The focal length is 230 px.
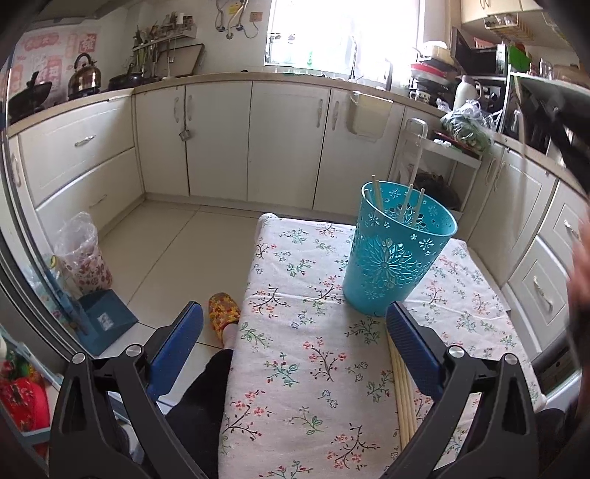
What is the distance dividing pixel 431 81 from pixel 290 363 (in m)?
1.502

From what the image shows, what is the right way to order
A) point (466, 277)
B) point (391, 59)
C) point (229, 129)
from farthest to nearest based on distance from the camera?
point (391, 59) > point (229, 129) > point (466, 277)

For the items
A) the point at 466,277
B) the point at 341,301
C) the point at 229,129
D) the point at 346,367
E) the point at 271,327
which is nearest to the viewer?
the point at 346,367

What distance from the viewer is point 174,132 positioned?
101.6 centimetres

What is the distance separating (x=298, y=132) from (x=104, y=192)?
1.070 metres

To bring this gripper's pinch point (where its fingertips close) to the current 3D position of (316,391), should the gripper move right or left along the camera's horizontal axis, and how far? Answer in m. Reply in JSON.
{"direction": "right", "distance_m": 0.025}

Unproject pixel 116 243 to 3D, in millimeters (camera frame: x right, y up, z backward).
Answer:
(-941, -23, -943)

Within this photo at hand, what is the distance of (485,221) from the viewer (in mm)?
723

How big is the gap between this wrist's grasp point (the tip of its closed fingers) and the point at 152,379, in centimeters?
9.0

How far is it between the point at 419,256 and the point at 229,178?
3.701 ft

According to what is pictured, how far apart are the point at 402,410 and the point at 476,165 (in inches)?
40.28

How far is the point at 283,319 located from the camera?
28.0 cm

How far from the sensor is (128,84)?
2.801ft

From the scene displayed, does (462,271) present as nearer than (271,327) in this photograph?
No

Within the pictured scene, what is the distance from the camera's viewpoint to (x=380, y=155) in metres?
1.014

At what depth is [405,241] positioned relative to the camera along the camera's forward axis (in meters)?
0.211

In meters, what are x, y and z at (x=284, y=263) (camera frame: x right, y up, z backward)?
(-0.014, -0.039, -0.364)

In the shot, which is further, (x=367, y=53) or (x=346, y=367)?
(x=367, y=53)

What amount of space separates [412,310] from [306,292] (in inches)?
6.75

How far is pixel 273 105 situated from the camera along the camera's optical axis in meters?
0.931

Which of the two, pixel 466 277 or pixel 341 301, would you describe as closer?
pixel 341 301

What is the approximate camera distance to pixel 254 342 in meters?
0.247

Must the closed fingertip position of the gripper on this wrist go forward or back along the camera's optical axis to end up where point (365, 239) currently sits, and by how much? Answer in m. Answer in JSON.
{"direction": "forward", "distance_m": 0.120}

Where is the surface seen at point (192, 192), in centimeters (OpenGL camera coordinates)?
(-59.8, 28.1, -123.8)

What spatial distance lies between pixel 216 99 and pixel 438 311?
118.4cm

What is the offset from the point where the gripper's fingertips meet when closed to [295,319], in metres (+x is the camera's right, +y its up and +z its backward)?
(0.003, -0.069, -0.152)

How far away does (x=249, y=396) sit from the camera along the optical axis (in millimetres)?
190
